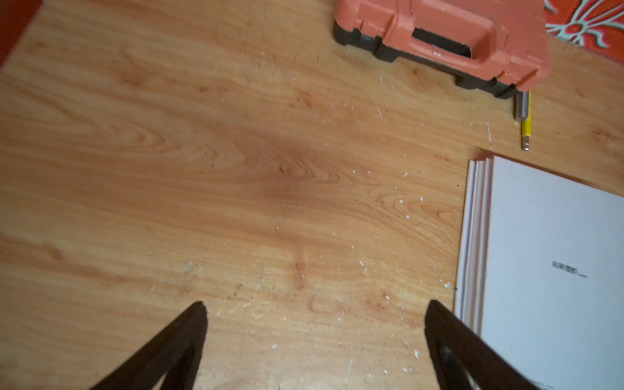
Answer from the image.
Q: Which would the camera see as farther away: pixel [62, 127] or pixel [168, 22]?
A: Pixel [168, 22].
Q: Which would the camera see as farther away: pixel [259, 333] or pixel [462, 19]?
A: Pixel [462, 19].
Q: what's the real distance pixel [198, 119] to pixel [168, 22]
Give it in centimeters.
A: 11.7 cm.
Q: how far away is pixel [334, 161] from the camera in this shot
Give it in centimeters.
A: 24.7 cm.
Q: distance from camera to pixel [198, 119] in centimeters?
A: 23.0 cm.
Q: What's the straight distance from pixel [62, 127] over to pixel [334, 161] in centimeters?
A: 26.5 cm.
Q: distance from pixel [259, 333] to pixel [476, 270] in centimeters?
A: 24.2 cm.
